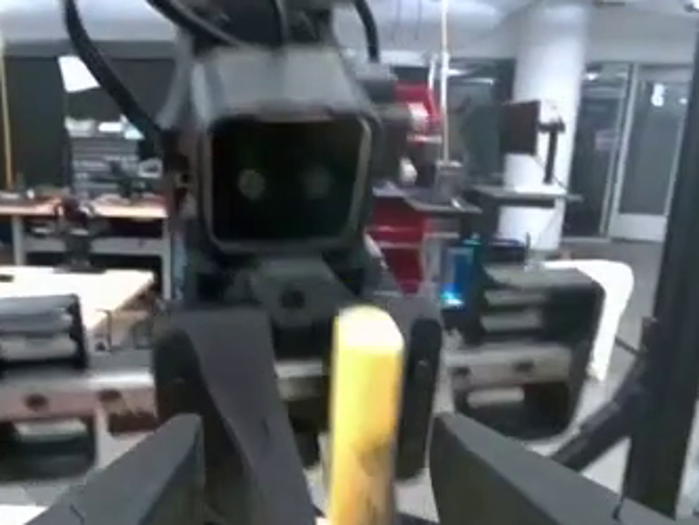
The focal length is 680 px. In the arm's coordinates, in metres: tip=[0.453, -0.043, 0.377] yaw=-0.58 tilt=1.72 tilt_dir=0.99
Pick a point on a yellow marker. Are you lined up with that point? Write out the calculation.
Yellow marker: at (369, 342)
Going straight down, the gripper lands at: (323, 449)
Error right in the picture: about 0.004 m
Error up in the picture: about -0.007 m, ignoring height (the point only appears above the landing spot because of the viewpoint)
Picture right, in the arm's axes = (cos(yaw), sin(yaw)) = (cos(-0.58), sin(-0.58)) = (0.836, -0.548)
Picture up, in the arm's axes = (-sin(yaw), cos(yaw)) = (0.548, 0.836)
Move = error right * picture right + error up * picture up = 0.004 * (0.836, -0.548) + (-0.007) * (0.548, 0.836) = (0.000, -0.008) m
Target = tip + move = (0.453, -0.043) + (0.000, -0.008) = (0.453, -0.051) m
Distance to move = sqrt(0.000^2 + (-0.008)^2) = 0.008 m
Lined up (within 0.02 m)? 0.008 < 0.02, so yes
